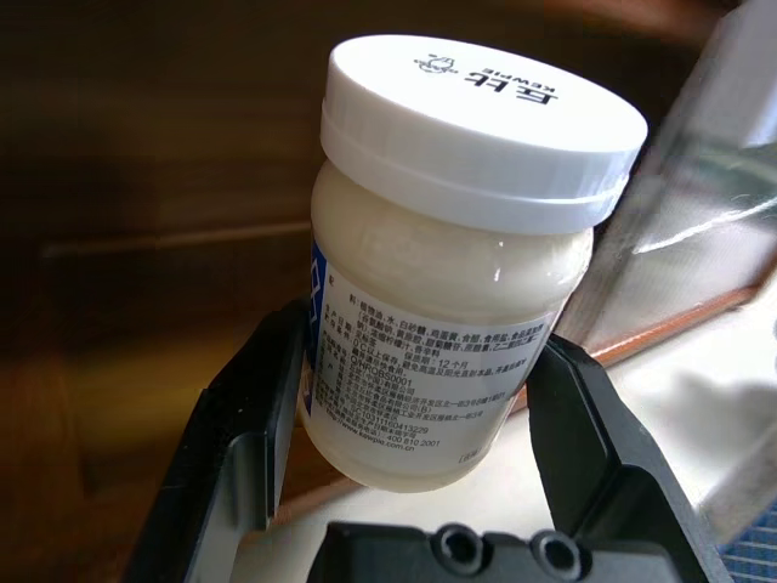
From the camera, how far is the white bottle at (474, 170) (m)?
0.060 m.
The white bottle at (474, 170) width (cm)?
4.4 cm.
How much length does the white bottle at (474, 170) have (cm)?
9.1 cm.
